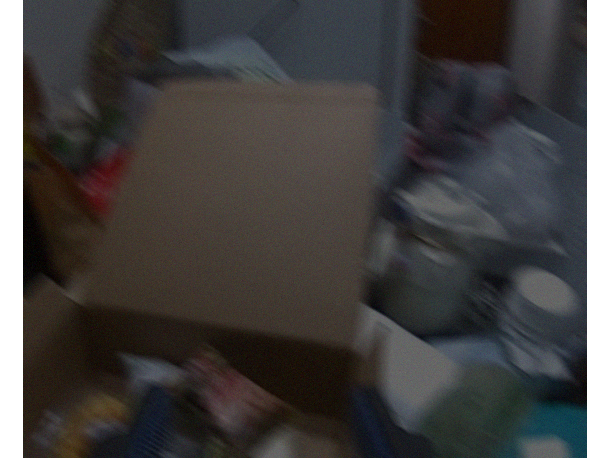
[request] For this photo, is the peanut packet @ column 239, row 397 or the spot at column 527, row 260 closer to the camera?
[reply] The peanut packet @ column 239, row 397 is nearer the lens.
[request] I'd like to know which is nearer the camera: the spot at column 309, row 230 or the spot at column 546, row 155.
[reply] The spot at column 309, row 230, it seems.
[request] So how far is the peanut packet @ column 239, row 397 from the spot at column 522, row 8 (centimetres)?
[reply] Estimated: 372.4 cm.
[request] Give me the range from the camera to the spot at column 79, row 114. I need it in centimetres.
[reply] 60.5 cm or so.
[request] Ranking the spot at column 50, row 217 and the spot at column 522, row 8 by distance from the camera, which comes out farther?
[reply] The spot at column 522, row 8 sits farther back.
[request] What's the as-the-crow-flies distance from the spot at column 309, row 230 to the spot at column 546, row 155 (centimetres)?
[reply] Around 37.8 cm, point to point.
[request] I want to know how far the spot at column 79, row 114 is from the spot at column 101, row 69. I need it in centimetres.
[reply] It comes to 12.3 cm.
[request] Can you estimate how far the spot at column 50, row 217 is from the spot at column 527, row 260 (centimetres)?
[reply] Around 57.3 cm.
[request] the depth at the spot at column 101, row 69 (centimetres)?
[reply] Somewhere near 51.7 cm.
